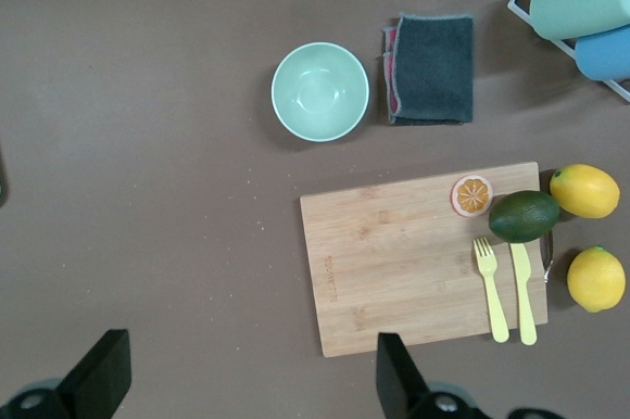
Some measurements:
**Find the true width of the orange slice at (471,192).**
57 millimeters

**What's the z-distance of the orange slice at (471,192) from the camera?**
572 millimeters

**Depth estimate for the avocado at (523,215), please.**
527 millimeters

